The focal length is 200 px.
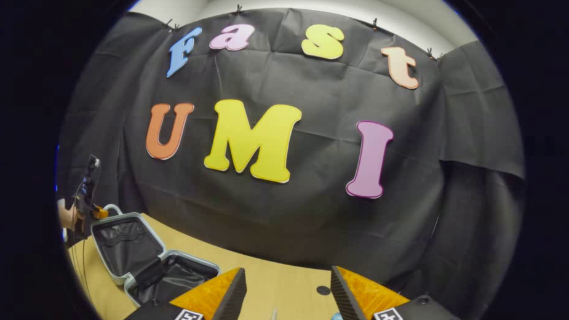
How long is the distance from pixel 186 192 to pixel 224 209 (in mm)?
183

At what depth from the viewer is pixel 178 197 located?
75.8cm

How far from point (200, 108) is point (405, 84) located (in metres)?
0.862

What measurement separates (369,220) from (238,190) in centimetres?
53.3

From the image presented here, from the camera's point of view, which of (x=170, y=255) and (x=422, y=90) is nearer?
(x=170, y=255)

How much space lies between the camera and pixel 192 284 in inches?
16.99

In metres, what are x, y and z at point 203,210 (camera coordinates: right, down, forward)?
(-0.341, 0.227, 0.773)

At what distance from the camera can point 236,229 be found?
76.8 centimetres

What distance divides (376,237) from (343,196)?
0.846 feet

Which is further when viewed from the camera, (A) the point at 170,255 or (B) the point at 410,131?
(B) the point at 410,131

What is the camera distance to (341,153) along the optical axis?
2.375 feet

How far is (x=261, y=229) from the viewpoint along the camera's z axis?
75.3 centimetres

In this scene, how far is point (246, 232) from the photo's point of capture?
2.507 feet

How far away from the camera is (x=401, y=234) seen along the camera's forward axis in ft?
2.303

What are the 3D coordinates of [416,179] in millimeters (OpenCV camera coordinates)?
(541, 62, 708)

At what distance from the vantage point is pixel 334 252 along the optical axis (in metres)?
0.725

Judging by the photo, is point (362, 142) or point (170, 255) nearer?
point (170, 255)

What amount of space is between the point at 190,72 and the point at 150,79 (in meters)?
0.188

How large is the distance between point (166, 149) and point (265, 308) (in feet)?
2.444

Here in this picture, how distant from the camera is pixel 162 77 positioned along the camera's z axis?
68.6 centimetres

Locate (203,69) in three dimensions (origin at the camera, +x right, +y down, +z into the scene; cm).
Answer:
(-33.4, -45.9, 74.1)
